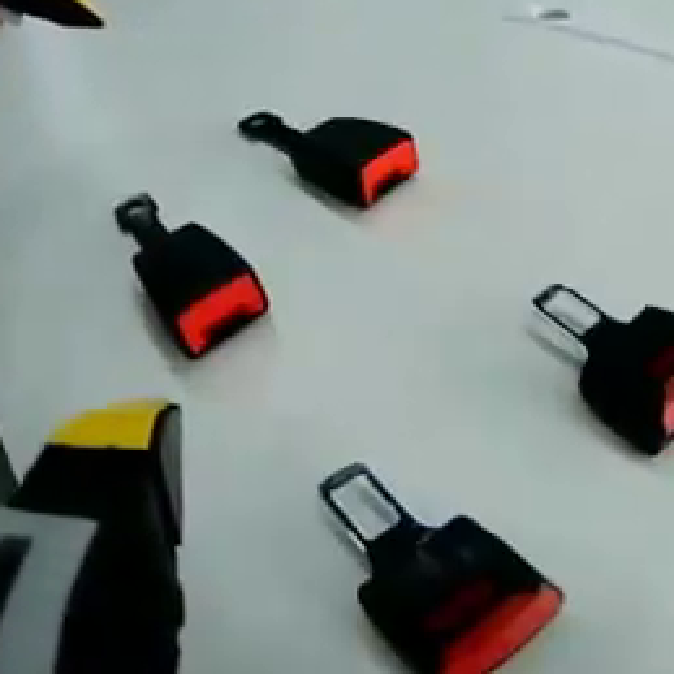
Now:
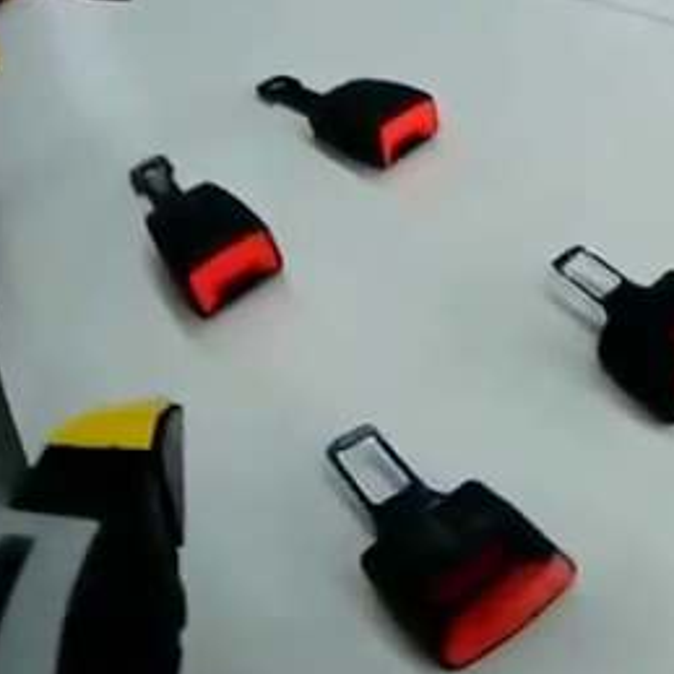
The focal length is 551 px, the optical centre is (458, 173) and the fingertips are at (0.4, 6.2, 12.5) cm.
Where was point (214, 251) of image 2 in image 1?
[202, 293]
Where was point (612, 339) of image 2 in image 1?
[593, 375]
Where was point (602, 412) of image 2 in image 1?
[585, 446]
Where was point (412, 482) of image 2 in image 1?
[403, 518]
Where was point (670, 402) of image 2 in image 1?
[650, 435]
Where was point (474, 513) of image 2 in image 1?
[464, 547]
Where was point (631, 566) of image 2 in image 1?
[618, 593]
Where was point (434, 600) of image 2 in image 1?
[428, 630]
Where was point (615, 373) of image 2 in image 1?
[597, 408]
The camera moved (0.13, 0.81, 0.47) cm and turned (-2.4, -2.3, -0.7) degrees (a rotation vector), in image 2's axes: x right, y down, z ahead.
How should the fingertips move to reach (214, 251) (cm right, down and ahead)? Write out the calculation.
In image 1: (202, 293)
Lens distortion: too large to triangulate
Depth by eye ≈ 21.8 cm
Right of the camera ≈ -10.4 cm
Down from the camera ≈ 3.3 cm
Offset = (right, down, depth) − fingertips = (-10.4, 3.3, 21.8) − (0.4, 6.2, 12.5) = (-10.8, -2.9, 9.3) cm
If I closed now, would that point be between the fingertips? no
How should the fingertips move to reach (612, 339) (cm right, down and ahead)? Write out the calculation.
In image 1: (593, 375)
Lens distortion: too large to triangulate
Depth by eye ≈ 19.0 cm
Right of the camera ≈ 5.7 cm
Down from the camera ≈ 6.1 cm
Offset = (right, down, depth) − fingertips = (5.7, 6.1, 19.0) − (0.4, 6.2, 12.5) = (5.3, -0.1, 6.5) cm
If I closed now, would that point be between the fingertips? no
